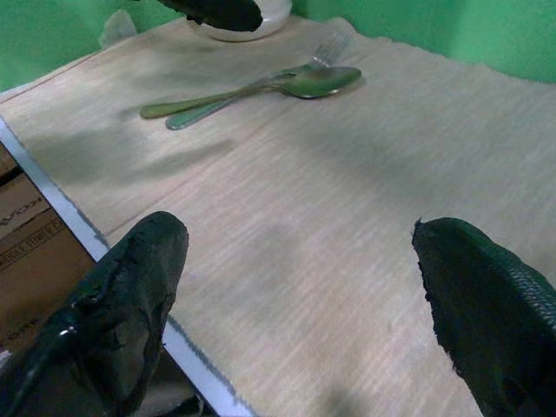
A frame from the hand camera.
How much distance separates the camera from pixel (382, 185) (meters)? -> It's roughly 0.226 metres from the lens.
How much distance separates the camera from pixel (551, 82) (meters)? -> It's roughly 0.280 metres from the lens.
How much distance separates the camera from pixel (250, 336) (meters)? -> It's roughly 0.171 metres from the lens.
How much distance separates the camera from pixel (250, 308) (meters)? -> It's roughly 0.180 metres from the lens.
